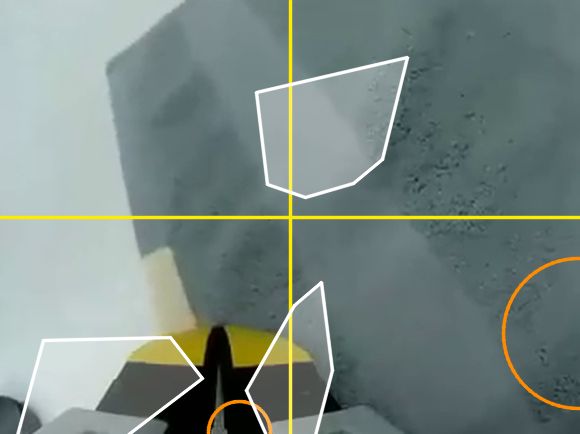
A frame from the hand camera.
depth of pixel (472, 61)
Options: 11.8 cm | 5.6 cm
11.8 cm

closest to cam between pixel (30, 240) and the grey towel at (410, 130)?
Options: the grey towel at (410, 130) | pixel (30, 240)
the grey towel at (410, 130)

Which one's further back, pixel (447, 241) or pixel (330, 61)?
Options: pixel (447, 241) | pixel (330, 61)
pixel (330, 61)

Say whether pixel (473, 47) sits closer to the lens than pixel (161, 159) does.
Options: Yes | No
Yes

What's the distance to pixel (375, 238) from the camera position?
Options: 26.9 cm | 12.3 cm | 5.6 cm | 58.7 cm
12.3 cm

